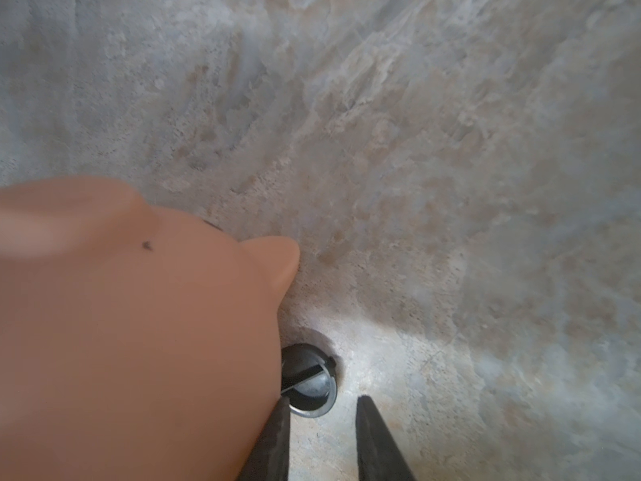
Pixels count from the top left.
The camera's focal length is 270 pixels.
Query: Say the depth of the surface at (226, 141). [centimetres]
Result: 13.3 cm or so.
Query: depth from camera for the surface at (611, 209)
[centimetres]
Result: That's 9.3 cm.
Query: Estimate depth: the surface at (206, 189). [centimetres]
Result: Close to 14.0 cm.
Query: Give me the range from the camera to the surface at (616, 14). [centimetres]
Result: 8.8 cm from the camera.
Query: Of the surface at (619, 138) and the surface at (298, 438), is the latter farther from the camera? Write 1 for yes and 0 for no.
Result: 1
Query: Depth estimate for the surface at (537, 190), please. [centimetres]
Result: Estimated at 9.9 cm.
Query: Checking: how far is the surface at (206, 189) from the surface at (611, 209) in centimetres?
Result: 16.7 cm
